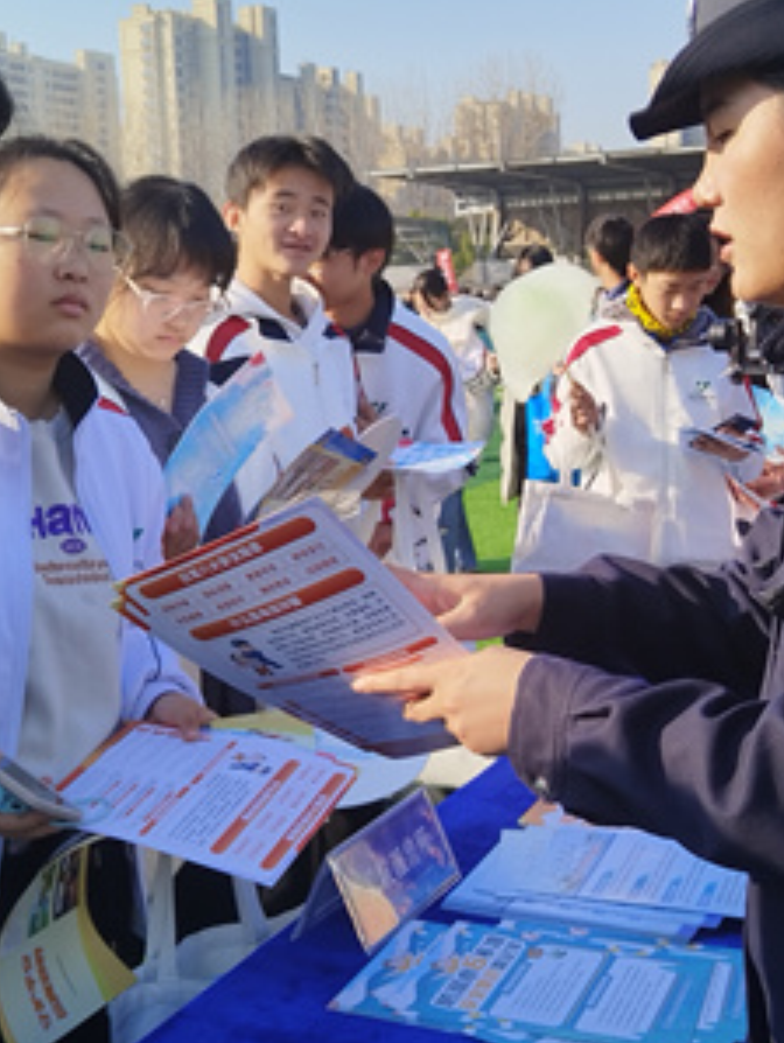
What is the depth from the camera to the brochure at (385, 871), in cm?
202.7
